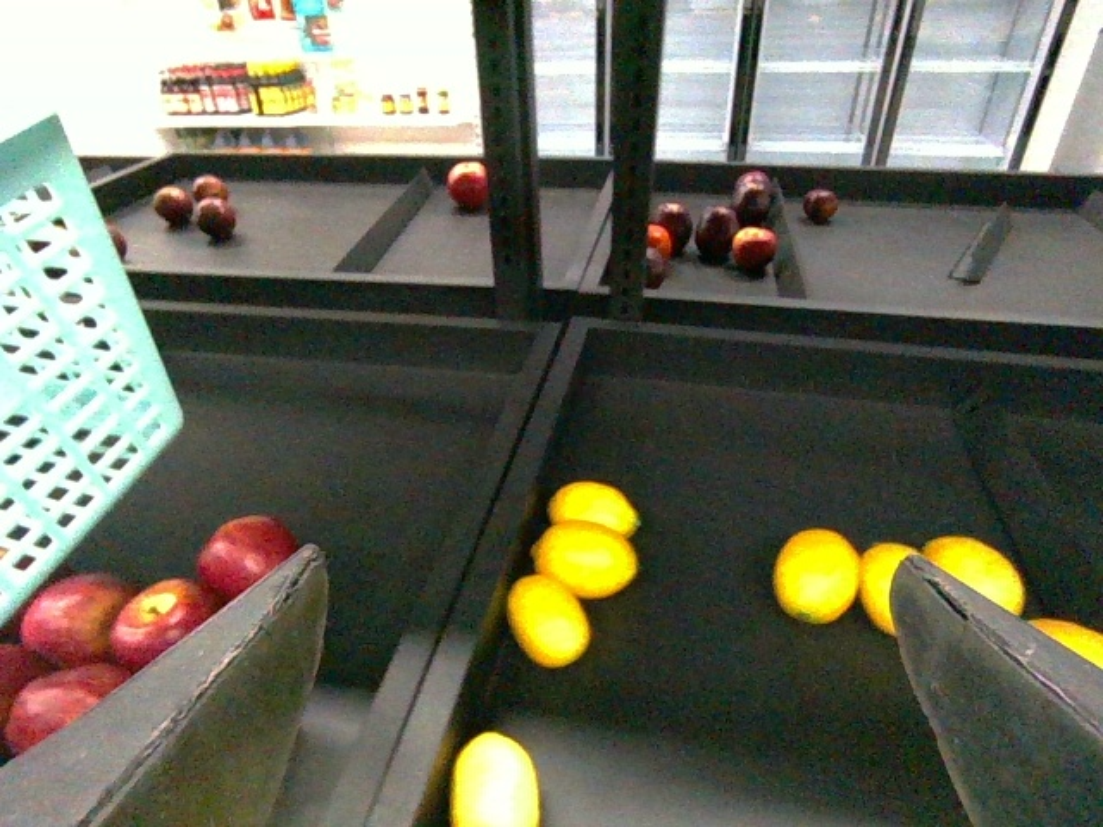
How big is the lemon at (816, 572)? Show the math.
True span: about 8.1 cm
Edge pixels: (816, 529), (816, 622)
Span in pixels = 622 - 529 = 93 px
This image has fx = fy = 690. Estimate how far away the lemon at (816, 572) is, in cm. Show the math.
Depth = focal length * true span / span in pixels = 690 * 8.1 / 93 = 60.1 cm
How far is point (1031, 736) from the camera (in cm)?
7.4
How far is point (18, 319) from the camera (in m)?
0.329
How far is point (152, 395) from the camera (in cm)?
42.2
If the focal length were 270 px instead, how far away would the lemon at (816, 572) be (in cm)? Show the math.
Depth = focal length * true span / span in pixels = 270 * 8.1 / 93 = 23.5 cm
